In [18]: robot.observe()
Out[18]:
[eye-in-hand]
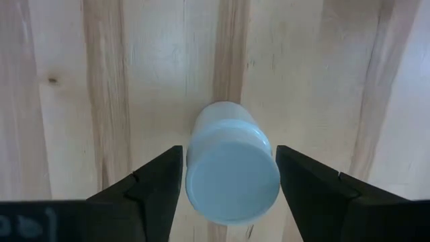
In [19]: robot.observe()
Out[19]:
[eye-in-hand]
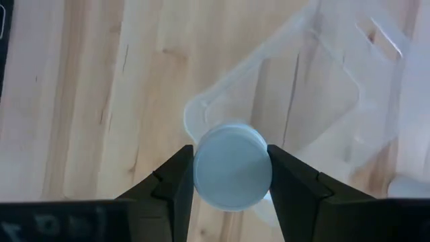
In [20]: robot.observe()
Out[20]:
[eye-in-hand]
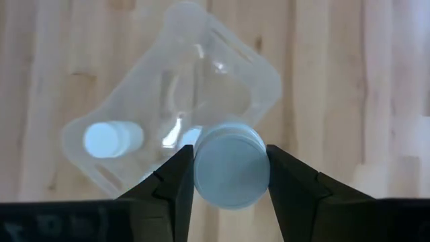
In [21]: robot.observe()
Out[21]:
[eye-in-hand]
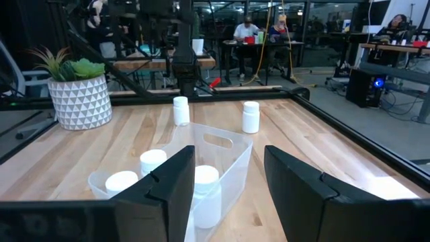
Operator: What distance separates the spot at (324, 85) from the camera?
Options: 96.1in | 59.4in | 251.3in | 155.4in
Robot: 155.4in
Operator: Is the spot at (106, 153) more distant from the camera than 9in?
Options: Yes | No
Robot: Yes
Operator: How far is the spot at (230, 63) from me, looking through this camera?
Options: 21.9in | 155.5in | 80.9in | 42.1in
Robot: 155.5in
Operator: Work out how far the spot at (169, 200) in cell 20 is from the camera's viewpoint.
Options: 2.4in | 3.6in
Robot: 2.4in
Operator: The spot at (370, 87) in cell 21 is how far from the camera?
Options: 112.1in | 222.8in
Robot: 112.1in
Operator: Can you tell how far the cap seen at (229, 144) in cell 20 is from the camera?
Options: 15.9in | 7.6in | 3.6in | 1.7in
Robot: 3.6in
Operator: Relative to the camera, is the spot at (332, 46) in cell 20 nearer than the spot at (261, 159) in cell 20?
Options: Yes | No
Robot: No
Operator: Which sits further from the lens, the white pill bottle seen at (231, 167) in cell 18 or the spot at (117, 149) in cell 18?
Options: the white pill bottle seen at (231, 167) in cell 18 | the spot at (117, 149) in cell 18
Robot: the spot at (117, 149) in cell 18
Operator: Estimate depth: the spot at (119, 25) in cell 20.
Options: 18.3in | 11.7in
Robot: 11.7in
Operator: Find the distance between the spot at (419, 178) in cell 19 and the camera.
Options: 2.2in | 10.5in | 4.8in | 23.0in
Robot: 10.5in
